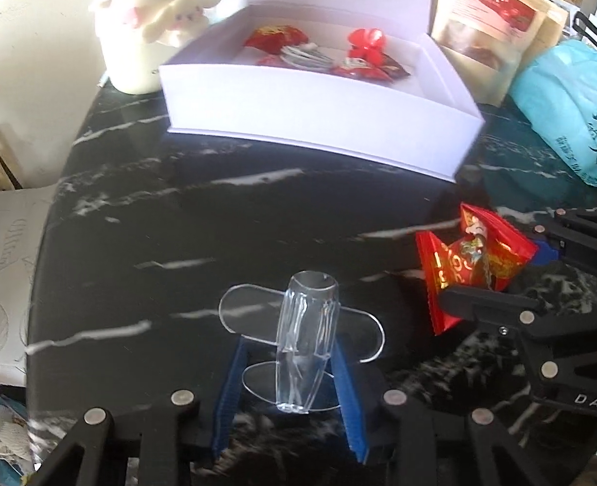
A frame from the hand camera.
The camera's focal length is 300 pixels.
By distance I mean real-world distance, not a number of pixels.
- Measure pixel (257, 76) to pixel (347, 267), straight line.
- About 129 millimetres.
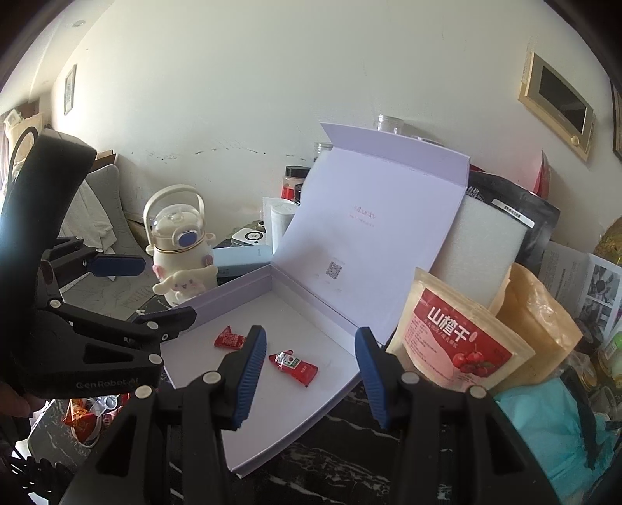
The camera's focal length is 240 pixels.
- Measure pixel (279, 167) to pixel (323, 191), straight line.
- About 255 millimetres.
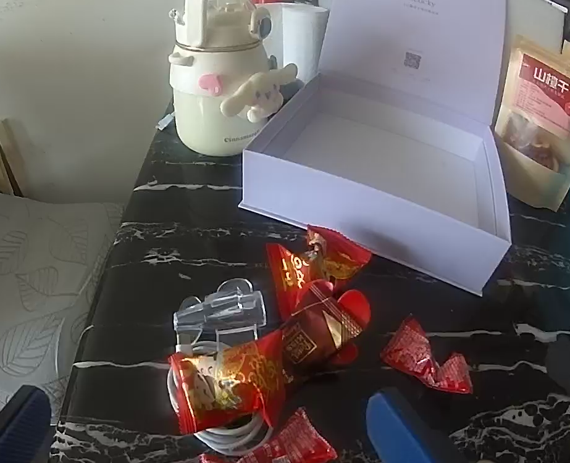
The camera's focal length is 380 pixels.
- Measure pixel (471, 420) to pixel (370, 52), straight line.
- About 405 millimetres.
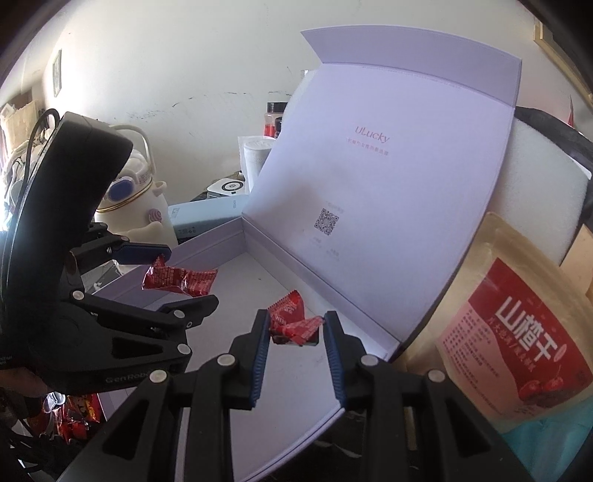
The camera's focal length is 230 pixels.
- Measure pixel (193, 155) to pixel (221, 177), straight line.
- About 115 millimetres.
